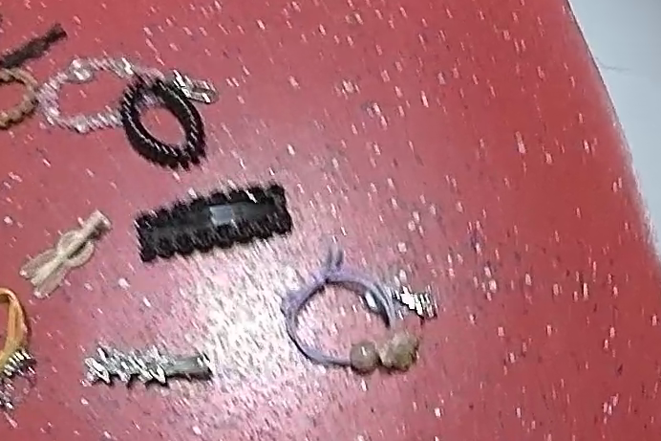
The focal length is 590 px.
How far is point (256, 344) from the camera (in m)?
0.284
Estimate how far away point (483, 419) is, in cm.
26.5
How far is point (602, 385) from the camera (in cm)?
26.6
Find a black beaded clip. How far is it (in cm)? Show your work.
Position in the image: (237, 215)
Endpoints: (137, 236), (286, 206)
Span in pixels = √((286 − 137)² + (236 − 206)²) = 152 px
Real span ≈ 7.9 cm
Distance = focal length × real span / span in pixels = 590 × 7.9 / 152 = 30.7 cm
